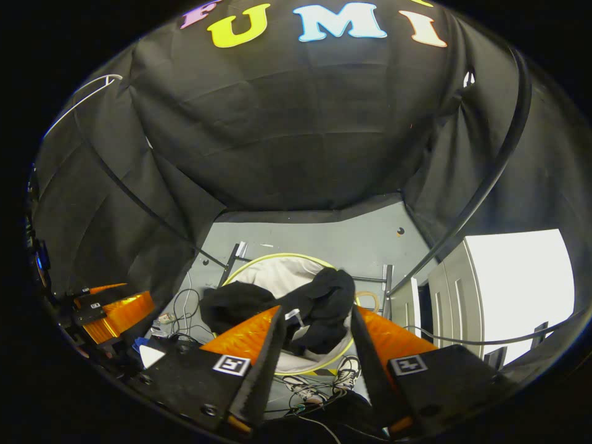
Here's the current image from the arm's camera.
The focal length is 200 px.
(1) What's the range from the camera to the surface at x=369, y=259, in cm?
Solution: 97.6 centimeters from the camera.
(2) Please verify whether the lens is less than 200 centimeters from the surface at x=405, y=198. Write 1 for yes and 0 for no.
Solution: 1
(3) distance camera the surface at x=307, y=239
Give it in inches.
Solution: I'd estimate 45.3 inches.
